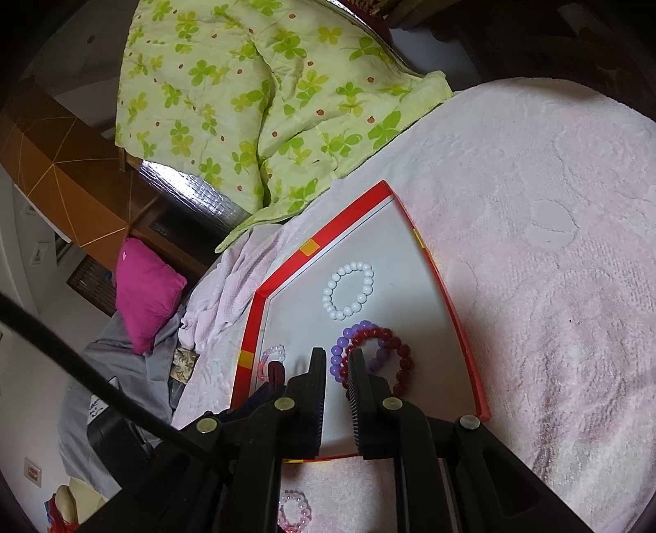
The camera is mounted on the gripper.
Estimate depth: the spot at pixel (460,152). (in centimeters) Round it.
Approx. 25 cm.
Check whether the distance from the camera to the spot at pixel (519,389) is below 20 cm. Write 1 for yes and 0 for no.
1
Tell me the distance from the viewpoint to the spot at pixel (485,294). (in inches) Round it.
Approx. 6 in.
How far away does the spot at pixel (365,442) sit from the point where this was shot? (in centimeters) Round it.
Approx. 7 cm.
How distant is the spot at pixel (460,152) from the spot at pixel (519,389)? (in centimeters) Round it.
Approx. 28 cm.
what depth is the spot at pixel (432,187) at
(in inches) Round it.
Approx. 10 in.
